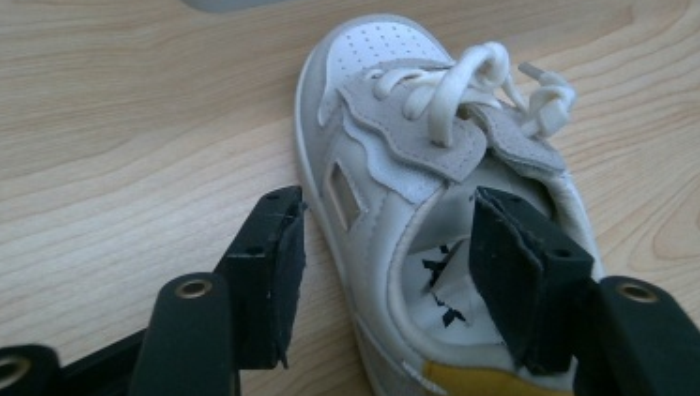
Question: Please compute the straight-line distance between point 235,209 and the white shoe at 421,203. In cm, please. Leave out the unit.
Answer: 8.9

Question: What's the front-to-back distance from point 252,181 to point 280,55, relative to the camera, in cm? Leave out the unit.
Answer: 3.1

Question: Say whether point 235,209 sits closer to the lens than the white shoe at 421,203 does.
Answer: No

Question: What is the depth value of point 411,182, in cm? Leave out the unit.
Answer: 9.8

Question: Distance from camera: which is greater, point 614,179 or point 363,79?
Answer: point 614,179

